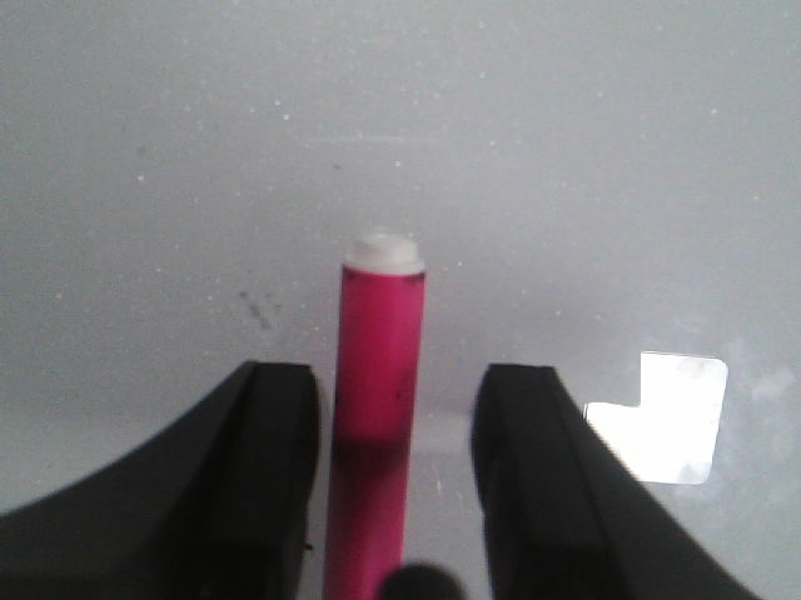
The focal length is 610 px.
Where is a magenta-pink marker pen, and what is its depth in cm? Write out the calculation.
Location: (382, 271)
Edges: (334, 414), (410, 419)
Apparent size = sqrt((410 - 334)^2 + (419 - 414)^2) = 76 px
Physical size: about 1.5 cm
Depth = focal length * physical size / apparent size = 610 * 1.5 / 76 = 12.0 cm
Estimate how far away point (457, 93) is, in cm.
12.1
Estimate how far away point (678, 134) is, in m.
0.123
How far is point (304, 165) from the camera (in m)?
0.123
